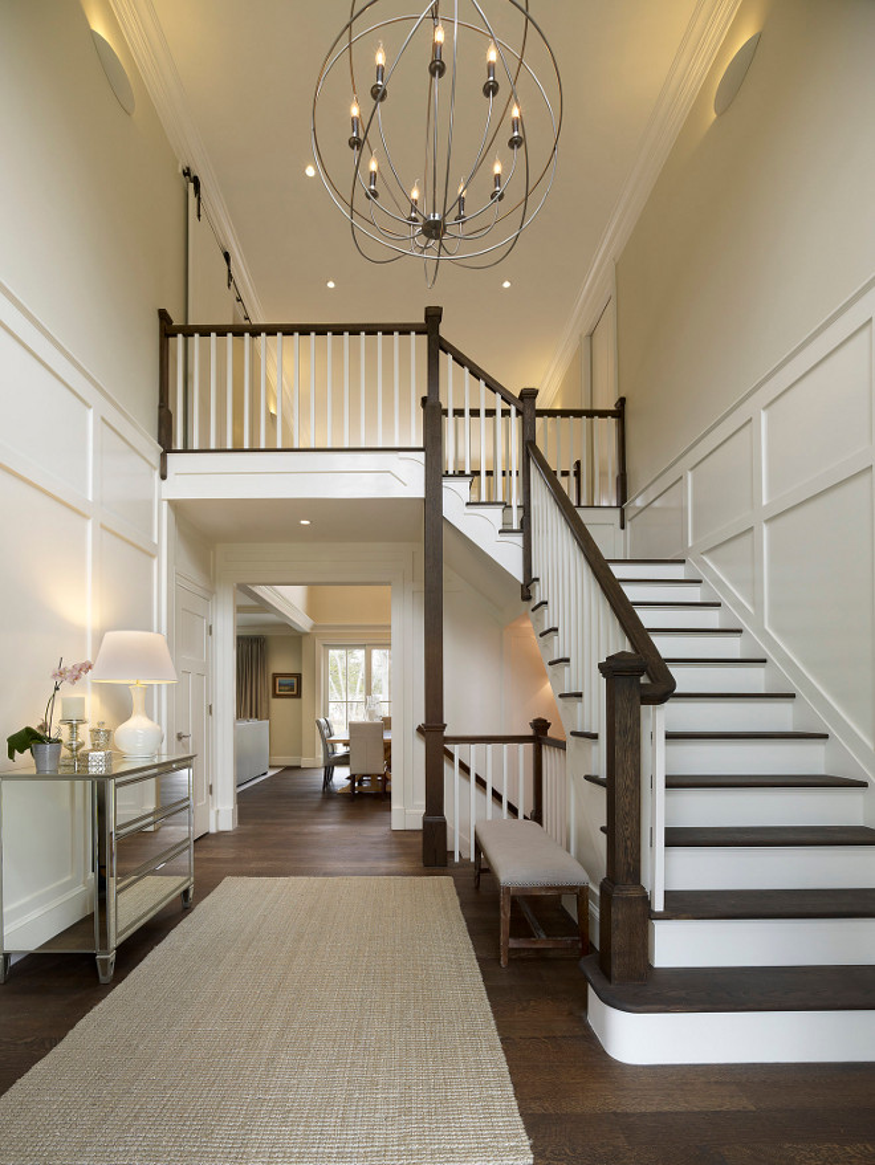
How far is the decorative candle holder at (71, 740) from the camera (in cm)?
313.5
